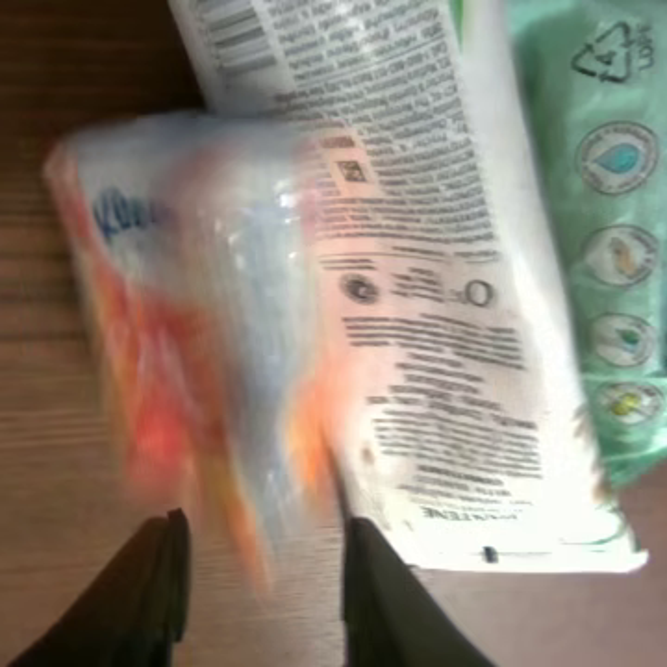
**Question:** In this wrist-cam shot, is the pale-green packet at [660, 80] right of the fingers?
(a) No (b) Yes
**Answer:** b

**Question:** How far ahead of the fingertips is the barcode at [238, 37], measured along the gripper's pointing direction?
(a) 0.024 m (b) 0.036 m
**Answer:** b

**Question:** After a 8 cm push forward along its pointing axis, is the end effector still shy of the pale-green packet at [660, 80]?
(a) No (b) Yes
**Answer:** a

